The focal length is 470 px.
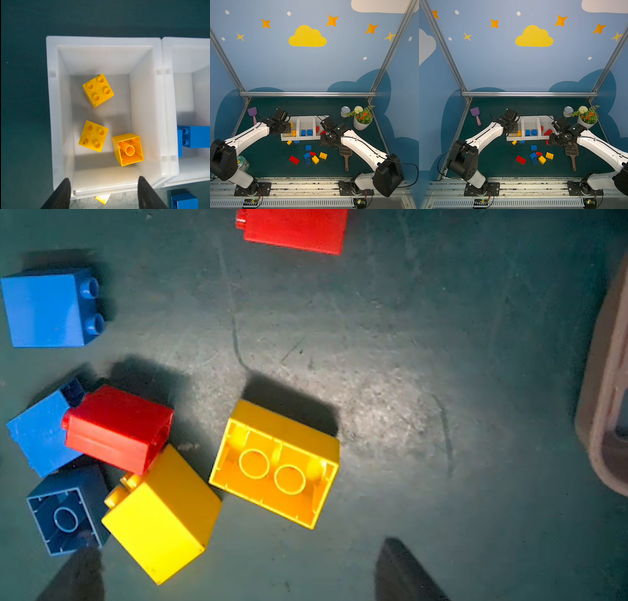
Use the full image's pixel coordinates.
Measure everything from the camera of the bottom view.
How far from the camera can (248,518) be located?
24.6cm

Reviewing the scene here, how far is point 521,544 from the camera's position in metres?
0.239

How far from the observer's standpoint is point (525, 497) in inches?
9.05

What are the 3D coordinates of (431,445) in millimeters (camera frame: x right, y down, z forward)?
(48, 14, 224)

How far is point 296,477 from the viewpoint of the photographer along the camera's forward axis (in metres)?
0.209

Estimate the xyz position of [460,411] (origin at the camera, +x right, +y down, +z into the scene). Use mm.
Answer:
(59, 0, 216)

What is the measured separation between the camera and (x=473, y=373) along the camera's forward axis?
0.210m

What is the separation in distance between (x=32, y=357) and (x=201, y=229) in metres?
0.110

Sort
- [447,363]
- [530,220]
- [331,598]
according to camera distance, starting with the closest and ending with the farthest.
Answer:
1. [530,220]
2. [447,363]
3. [331,598]

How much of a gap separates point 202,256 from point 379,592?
14.3cm

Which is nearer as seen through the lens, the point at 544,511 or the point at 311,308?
the point at 311,308

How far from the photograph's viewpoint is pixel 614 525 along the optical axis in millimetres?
232

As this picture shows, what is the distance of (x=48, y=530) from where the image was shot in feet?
0.761

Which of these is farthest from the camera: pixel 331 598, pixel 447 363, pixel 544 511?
pixel 331 598

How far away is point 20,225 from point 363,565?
8.81 inches

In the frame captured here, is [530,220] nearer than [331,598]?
Yes

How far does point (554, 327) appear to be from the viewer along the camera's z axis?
7.89 inches

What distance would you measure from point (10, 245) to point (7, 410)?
0.084 m

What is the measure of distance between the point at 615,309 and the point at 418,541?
122 millimetres

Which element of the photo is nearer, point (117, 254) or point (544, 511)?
point (117, 254)

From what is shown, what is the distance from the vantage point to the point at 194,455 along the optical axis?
0.766 ft

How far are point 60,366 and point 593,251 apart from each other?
234mm

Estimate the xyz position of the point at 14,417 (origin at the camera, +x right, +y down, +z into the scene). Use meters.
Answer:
(-0.159, 0.008, 0.233)
